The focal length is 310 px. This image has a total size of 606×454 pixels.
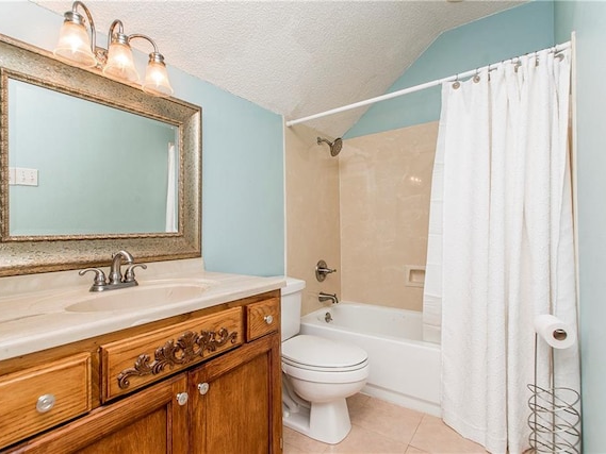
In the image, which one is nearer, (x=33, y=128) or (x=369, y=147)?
(x=33, y=128)

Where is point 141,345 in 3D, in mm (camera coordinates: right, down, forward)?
(-415, 302, 765)

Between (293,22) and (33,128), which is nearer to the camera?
(33,128)

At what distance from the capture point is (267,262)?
202cm

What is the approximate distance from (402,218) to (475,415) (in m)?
1.38

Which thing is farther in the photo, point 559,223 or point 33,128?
point 559,223

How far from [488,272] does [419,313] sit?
36.4 inches

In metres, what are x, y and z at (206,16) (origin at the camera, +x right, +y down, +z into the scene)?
(-0.43, -0.93, 1.33)

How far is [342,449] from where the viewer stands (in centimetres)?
150

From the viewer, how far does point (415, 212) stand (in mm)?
2446

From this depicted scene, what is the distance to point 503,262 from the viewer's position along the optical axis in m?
1.52

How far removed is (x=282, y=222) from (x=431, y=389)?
1.35 meters

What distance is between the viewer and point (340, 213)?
281cm

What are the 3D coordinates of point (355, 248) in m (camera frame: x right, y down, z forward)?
(0.46, 0.19, 2.74)

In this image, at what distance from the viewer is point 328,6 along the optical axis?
160 cm

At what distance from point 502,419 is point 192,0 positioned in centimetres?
233

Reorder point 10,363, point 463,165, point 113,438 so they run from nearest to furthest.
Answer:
point 10,363
point 113,438
point 463,165

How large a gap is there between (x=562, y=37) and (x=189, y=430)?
249 centimetres

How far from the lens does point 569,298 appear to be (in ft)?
4.56

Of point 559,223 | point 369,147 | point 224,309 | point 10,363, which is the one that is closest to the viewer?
point 10,363

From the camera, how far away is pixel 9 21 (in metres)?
0.97

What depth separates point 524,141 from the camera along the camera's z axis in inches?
58.9

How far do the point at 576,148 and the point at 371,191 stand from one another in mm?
1435
